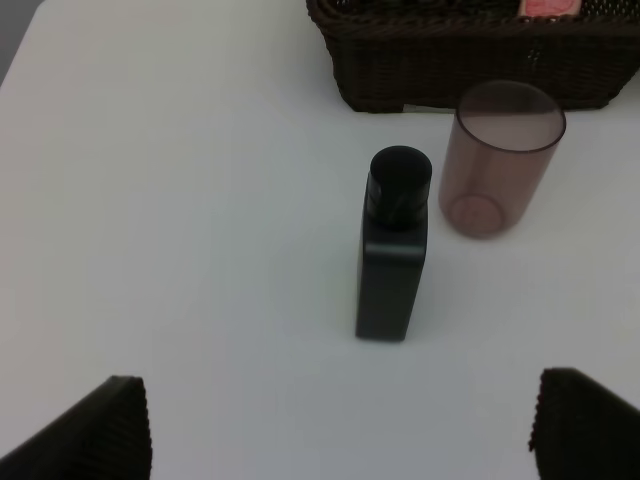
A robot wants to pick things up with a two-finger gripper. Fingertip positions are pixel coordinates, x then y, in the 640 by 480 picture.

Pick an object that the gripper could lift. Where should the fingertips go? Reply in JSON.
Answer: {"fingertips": [[434, 129], [568, 167]]}

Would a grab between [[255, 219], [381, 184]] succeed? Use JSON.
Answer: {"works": false, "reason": "finger_hits_object"}

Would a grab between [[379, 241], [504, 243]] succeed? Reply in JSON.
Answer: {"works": false, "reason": "slips"}

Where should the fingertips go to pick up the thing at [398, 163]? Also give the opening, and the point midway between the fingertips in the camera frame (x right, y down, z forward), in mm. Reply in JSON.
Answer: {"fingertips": [[344, 217], [445, 220]], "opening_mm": 53, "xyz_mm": [37, -13, 320]}

